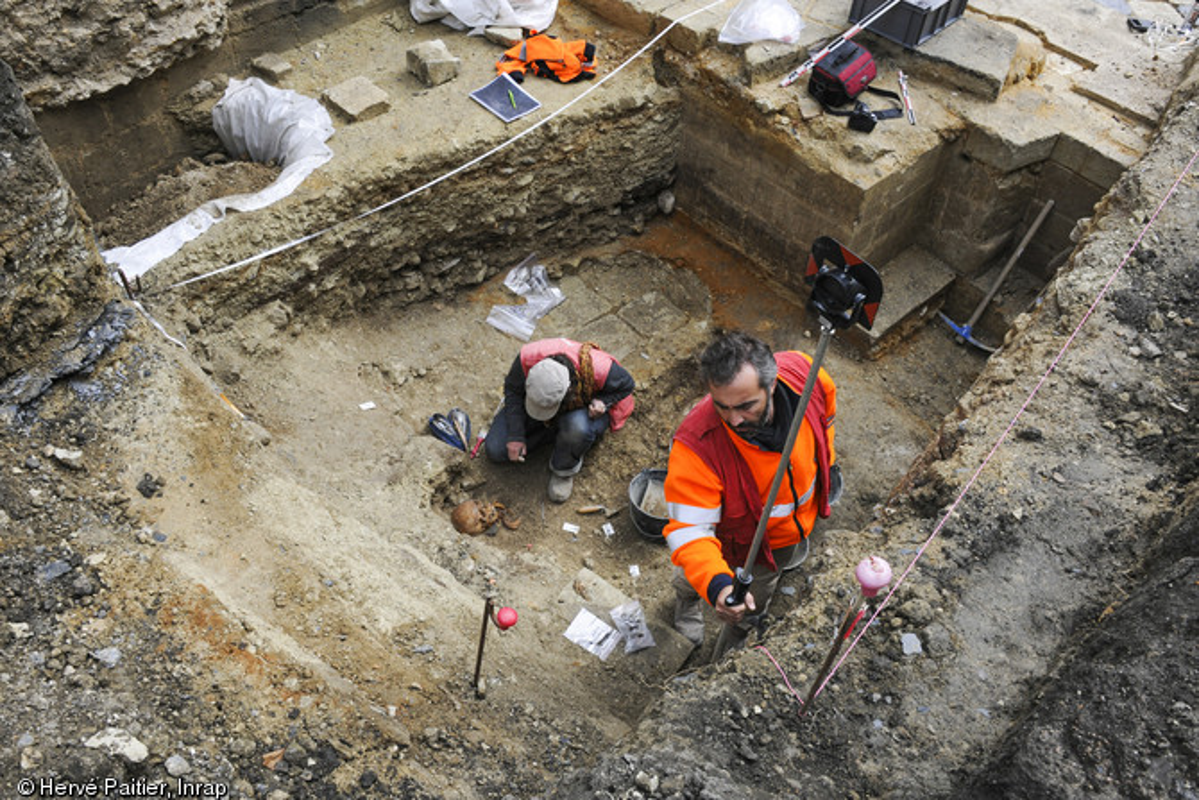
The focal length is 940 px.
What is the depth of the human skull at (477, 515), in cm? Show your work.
Edge pixels: (450, 517), (501, 517)
Physical size ≈ 30.3 cm
Apparent size = 501 - 450 = 51 px
Depth = focal length × physical size / apparent size = 940 × 30.3 / 51 = 558.5 cm
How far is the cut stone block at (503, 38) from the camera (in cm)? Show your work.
Edge pixels: (483, 35), (523, 38)
Physical size ≈ 29.5 cm
Apparent size = √((523 - 483)² + (38 - 35)²) = 40 px
Depth = focal length × physical size / apparent size = 940 × 29.5 / 40 = 693.2 cm
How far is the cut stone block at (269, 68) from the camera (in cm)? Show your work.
Edge pixels: (250, 66), (293, 66)
Physical size ≈ 29.6 cm
Apparent size = 293 - 250 = 43 px
Depth = focal length × physical size / apparent size = 940 × 29.6 / 43 = 647.1 cm
